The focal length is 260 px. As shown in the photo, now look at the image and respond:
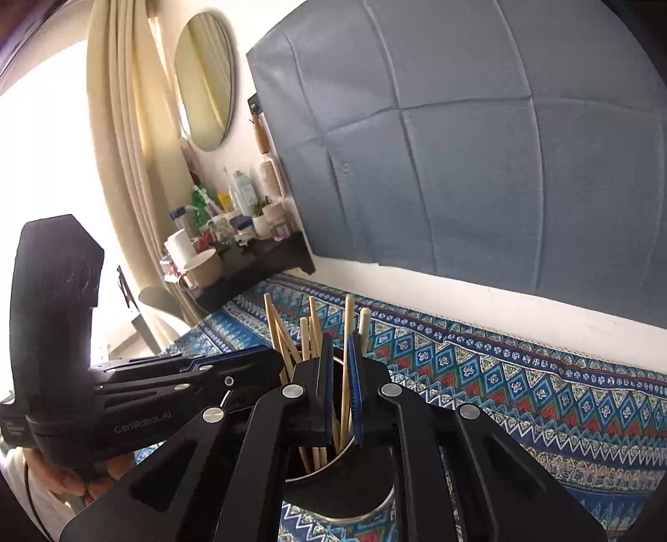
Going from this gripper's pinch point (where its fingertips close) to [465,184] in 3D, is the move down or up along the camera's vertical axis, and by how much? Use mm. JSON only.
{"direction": "up", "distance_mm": 176}

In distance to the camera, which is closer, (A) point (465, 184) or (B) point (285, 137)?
(A) point (465, 184)

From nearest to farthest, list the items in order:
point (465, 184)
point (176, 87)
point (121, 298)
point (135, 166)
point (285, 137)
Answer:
point (465, 184) → point (285, 137) → point (135, 166) → point (176, 87) → point (121, 298)

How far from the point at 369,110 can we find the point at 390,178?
12.9 cm

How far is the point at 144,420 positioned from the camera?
0.064m

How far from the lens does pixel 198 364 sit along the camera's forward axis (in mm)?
133

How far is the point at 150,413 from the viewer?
69 millimetres

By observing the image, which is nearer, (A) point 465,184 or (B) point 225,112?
(A) point 465,184

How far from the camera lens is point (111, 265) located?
3.468 ft

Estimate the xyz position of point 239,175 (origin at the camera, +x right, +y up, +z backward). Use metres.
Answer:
(-0.301, 0.331, -0.749)

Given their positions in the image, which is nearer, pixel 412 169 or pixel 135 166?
pixel 412 169

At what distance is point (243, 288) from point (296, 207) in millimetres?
262

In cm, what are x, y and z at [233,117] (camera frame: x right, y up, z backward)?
(-31.0, 50.3, -65.0)

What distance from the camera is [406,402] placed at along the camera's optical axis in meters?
0.073

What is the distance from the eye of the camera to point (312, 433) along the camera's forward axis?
6.6 centimetres

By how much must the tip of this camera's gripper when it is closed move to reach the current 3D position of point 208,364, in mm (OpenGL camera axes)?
(-71, -13, 1)

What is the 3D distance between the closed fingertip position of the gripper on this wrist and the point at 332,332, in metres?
0.309

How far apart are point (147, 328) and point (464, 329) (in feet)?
4.322

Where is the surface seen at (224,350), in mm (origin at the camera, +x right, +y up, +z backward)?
(-214, -144, -462)

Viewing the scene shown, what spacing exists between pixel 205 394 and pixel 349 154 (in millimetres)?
472

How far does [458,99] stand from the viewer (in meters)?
0.260

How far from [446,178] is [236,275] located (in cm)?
52.0

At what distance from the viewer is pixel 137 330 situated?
1.005 meters

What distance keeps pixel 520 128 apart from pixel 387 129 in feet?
0.713

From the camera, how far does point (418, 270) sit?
19.70 inches

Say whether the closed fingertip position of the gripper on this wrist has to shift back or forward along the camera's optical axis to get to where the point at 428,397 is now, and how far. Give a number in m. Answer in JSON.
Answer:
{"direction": "forward", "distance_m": 0.144}

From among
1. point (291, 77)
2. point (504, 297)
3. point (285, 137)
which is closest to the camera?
point (504, 297)
